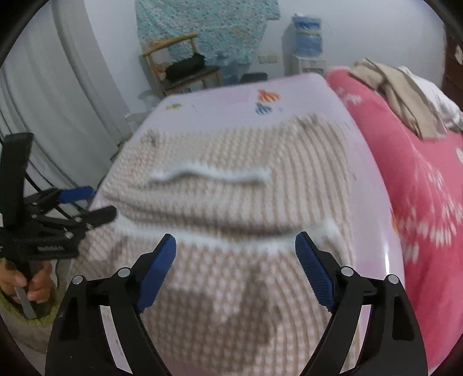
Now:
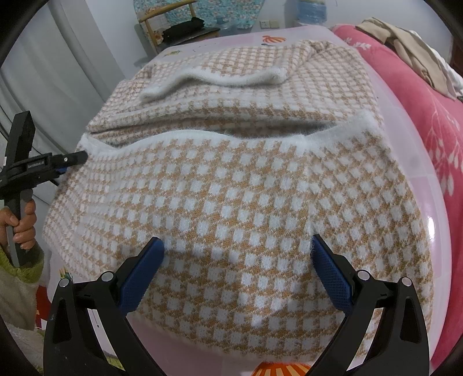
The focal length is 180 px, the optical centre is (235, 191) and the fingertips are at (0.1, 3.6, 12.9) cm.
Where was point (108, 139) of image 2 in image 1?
[123, 211]
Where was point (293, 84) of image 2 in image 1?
[275, 182]
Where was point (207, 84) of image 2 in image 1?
[204, 178]
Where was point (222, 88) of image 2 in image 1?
[217, 184]
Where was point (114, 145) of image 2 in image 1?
[130, 219]
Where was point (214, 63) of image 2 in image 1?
[210, 155]
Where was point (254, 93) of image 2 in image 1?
[242, 197]
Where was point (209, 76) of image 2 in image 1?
[205, 172]
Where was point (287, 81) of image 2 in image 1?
[271, 179]
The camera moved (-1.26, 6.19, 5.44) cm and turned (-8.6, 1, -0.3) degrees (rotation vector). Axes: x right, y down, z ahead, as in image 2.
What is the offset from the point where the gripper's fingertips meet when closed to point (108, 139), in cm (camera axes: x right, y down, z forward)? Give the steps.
In image 1: (123, 211)
Lens distortion: too large to triangulate
Depth ≈ 16.9 cm
Right of the camera ≈ -15.2 cm
Down from the camera ≈ -6.2 cm
From the fingertips = (right, down, depth) - fingertips = (-15.2, -6.2, 16.9) - (0.1, 3.6, 12.9) = (-15.3, -9.8, 4.0) cm
Is that point where the fingertips would close? no
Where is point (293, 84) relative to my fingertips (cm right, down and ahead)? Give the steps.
In image 1: (275, 182)
Lens distortion: too large to triangulate
Depth ≈ 13.8 cm
Right of the camera ≈ 5.3 cm
Down from the camera ≈ -9.8 cm
From the fingertips = (right, down, depth) - fingertips = (5.3, -9.8, 13.8) - (0.1, 3.6, 12.9) = (5.2, -13.4, 0.9) cm
Is that point where the fingertips would close? no
